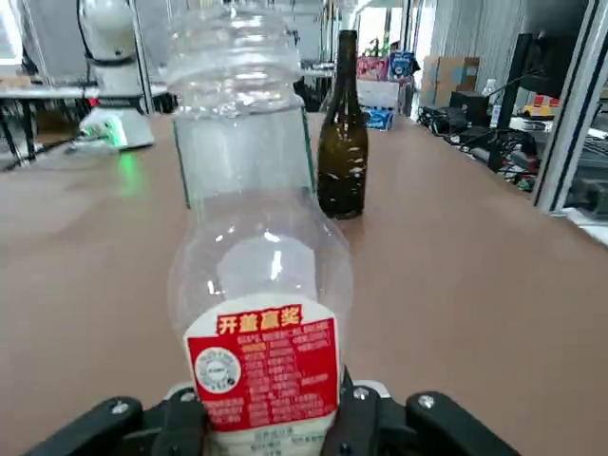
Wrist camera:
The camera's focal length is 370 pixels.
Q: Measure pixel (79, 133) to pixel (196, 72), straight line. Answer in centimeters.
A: approximately 113.2 centimetres
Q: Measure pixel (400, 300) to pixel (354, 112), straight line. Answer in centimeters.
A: approximately 31.0 centimetres
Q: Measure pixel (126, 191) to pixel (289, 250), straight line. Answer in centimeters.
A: approximately 75.4 centimetres
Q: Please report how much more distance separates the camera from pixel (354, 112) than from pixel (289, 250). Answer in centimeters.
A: approximately 47.8 centimetres
